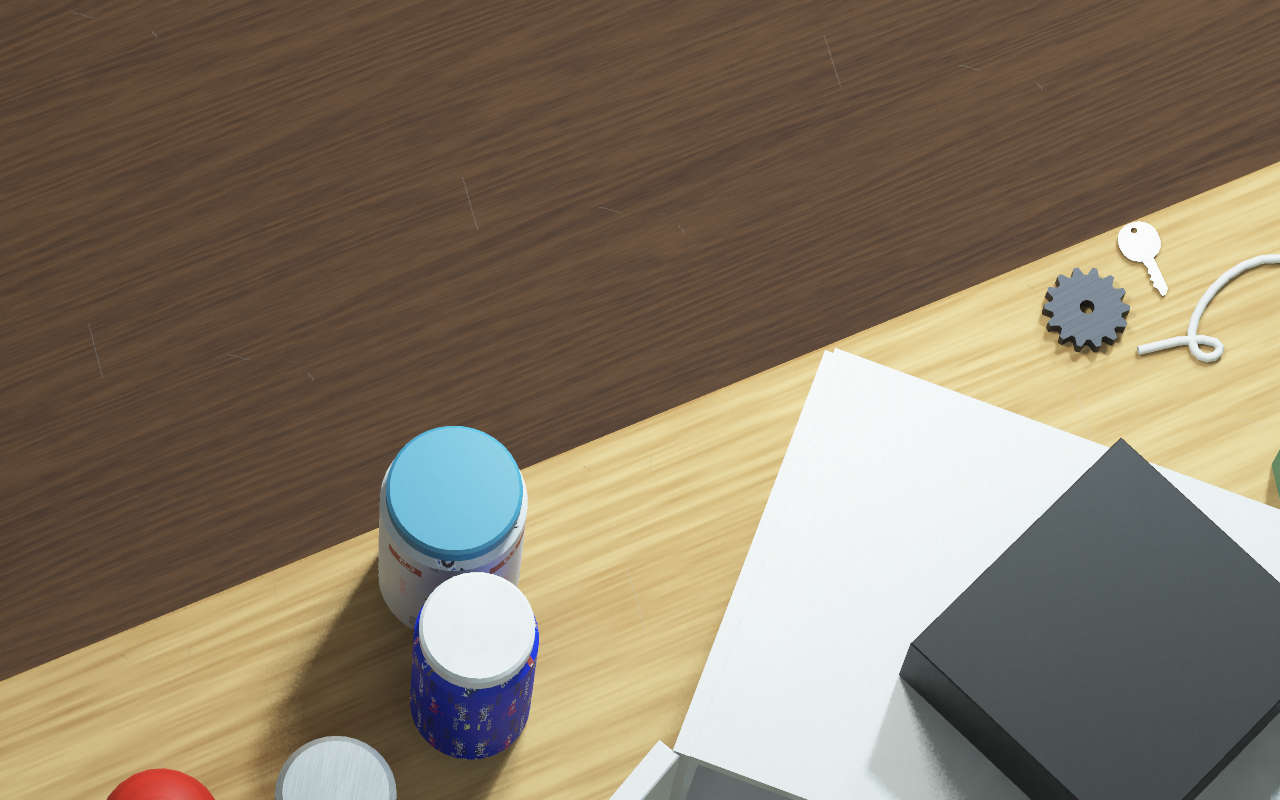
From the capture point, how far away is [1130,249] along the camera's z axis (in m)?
2.85

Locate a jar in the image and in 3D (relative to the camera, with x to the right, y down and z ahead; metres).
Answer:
(448, 516), at (-0.105, 0.064, 2.612)

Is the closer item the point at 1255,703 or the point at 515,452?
the point at 1255,703

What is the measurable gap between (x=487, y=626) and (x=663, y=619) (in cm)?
18.9

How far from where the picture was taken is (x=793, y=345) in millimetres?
3697

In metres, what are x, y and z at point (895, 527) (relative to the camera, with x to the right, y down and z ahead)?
(0.139, 0.069, 2.583)

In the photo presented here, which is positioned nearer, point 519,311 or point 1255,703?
point 1255,703

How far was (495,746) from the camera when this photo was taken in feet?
8.85

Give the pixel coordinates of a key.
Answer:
(1142, 250)

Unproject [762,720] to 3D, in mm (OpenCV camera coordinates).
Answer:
(65, 171, 2540)

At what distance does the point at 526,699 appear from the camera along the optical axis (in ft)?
8.74

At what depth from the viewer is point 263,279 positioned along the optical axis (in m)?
3.69

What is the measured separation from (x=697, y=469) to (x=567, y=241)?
0.94m

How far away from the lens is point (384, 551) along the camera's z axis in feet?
8.75

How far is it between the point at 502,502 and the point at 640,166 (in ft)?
3.79

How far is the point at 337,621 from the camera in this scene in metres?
2.74

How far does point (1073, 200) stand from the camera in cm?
375.5

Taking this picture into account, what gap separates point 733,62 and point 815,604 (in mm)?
1272
